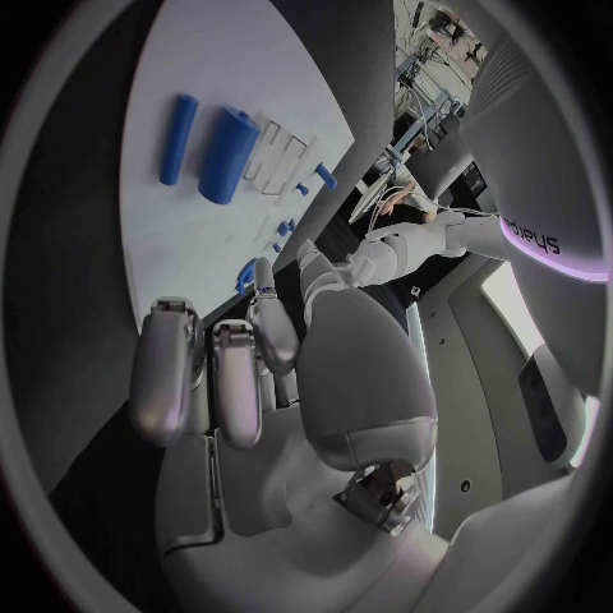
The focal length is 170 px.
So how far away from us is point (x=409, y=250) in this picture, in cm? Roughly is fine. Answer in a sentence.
Point (x=409, y=250) appears at a camera distance of 39 cm.
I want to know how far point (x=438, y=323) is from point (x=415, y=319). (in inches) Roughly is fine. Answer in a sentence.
Going straight from point (x=438, y=323) to point (x=415, y=319) covers 22 in.
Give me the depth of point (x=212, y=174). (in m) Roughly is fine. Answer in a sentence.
Seen from the camera, point (x=212, y=174) lies at a depth of 0.11 m.
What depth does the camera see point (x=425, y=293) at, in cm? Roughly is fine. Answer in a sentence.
Point (x=425, y=293) sits 277 cm from the camera.
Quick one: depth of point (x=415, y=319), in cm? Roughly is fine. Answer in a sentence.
Seen from the camera, point (x=415, y=319) lies at a depth of 265 cm.
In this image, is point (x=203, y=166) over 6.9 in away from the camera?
No
